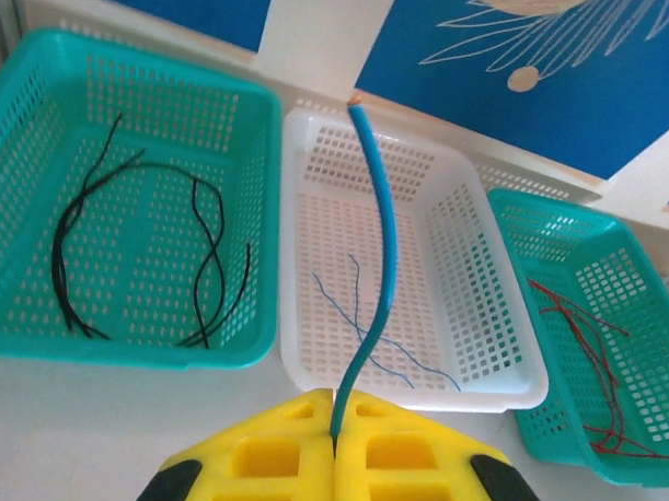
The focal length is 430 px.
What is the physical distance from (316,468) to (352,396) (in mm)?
26

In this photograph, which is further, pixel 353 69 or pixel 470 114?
pixel 470 114

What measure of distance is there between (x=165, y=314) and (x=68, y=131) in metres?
0.253

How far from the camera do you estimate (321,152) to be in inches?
21.80

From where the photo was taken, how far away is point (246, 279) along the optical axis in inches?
15.58

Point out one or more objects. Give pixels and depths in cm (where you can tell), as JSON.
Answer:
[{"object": "blue cable", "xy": [388, 242]}, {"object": "white basket", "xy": [476, 307], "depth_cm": 49.7}]

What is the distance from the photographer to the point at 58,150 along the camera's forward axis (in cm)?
47.1

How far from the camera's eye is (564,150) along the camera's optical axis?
1.998ft

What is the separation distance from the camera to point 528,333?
0.438m

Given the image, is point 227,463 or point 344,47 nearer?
point 227,463

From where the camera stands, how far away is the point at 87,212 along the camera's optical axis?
1.472ft

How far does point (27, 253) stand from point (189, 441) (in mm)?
235

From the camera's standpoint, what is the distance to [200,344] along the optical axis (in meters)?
0.411

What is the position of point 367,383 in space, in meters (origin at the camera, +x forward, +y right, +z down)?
(0.452, 0.034, 0.140)

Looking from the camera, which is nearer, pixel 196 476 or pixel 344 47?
pixel 196 476

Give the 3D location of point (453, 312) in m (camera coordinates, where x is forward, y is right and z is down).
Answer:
(0.523, 0.144, 0.075)

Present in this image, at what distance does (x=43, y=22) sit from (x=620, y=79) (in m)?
0.683

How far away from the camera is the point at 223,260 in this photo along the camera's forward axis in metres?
0.472
